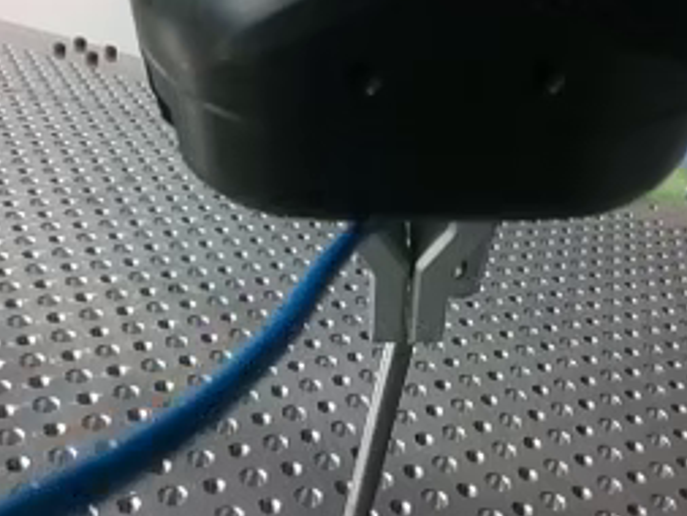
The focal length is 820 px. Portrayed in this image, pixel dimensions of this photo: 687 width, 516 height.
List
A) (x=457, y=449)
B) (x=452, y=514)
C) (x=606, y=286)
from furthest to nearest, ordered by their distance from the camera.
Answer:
(x=606, y=286), (x=457, y=449), (x=452, y=514)

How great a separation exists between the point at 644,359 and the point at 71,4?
1.061 m

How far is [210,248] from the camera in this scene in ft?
1.391

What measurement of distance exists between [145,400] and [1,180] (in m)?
0.211

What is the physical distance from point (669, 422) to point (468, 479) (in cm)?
11.1

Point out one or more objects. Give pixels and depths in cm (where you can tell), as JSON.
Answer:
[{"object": "slim metal post", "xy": [367, 452], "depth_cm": 23.2}, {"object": "thin blue cable", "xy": [210, 384]}]

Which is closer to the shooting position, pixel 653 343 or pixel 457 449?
pixel 457 449

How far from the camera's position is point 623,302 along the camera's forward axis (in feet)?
1.480

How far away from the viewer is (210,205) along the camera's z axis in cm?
47.2

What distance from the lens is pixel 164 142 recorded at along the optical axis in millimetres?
549

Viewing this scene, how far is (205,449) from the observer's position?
0.287 meters

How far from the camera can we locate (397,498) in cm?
28.2

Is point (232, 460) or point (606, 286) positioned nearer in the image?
point (232, 460)

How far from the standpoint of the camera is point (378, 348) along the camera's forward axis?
0.366 meters

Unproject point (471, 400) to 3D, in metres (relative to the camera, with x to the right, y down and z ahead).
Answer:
(0.053, 0.059, 0.342)

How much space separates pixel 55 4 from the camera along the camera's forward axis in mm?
1217

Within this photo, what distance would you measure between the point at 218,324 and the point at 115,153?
0.204 metres

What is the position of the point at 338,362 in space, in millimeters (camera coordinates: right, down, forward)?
(-2, 45, 350)
